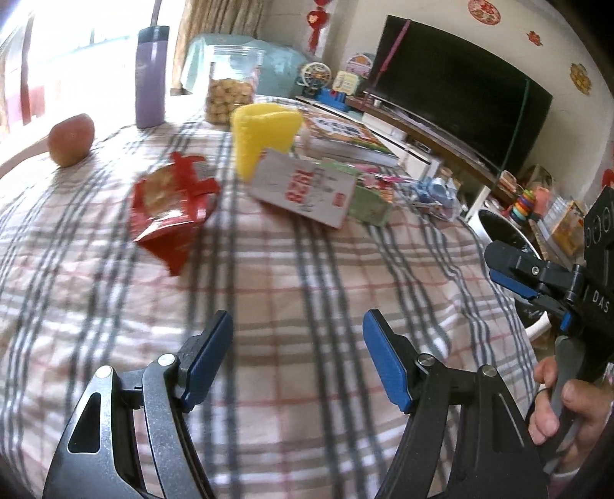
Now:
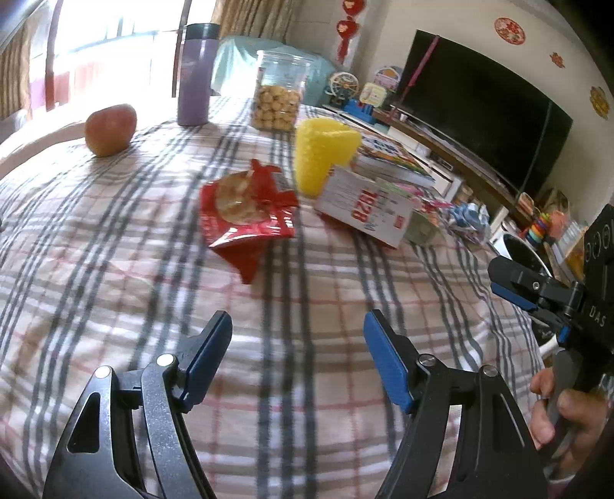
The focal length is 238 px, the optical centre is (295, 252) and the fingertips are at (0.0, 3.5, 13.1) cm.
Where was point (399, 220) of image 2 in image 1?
[339, 198]
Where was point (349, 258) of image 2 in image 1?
[286, 243]
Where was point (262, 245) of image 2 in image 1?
[188, 236]
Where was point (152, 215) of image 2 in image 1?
[97, 218]
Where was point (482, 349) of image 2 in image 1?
[451, 336]
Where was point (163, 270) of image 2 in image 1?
[102, 268]
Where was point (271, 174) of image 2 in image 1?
[192, 164]
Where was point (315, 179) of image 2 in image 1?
[249, 164]
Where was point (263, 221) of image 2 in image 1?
[182, 211]
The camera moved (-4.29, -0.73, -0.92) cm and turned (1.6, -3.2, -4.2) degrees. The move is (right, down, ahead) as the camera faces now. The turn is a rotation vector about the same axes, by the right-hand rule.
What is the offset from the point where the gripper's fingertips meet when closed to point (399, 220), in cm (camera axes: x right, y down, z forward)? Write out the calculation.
Match in image 1: (339, 198)
Lens distortion: too large to triangulate
Estimated depth ≈ 19.4 cm
Right of the camera ≈ 9.2 cm
Down from the camera ≈ -2.8 cm
From the fingertips = (right, down, depth) - fingertips = (9.2, -2.8, 19.4) - (0.0, 3.5, 13.1) = (9.2, -6.3, 6.3) cm
Would the fingertips close on that exact spot? no
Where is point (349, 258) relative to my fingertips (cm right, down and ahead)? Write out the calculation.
Match in image 1: (286, 243)
Lens distortion: small
Corrected for the turn = (286, 243) rotated by (-1.6, 3.2, 4.2) degrees = (300, 250)
Disparity in x = 300 - 349 = -49 px
Pixels from centre = 300 - 295 = 5 px
Depth = (focal length * move right - pixels from centre * move ahead) / disparity = (238 * (-4.29) - 5 * (-0.92)) / (-49) = (-1021.02 - (-4.6)) / (-49) = -1016.42 / (-49) = 20.7 cm
Right of the camera = (x - centre x) * depth / focal length = (349 - 295) * 20.7 / 238 = 4.7 cm
Down from the camera = (y - centre y) * depth / focal length = (258 - 252) * 20.7 / 238 = 0.5 cm
From the fingertips = (right, down, depth) - fingertips = (4.7, 0.5, 20.7) - (0.0, 3.5, 13.1) = (4.7, -3.0, 7.6) cm
Would the fingertips close on that exact spot? no
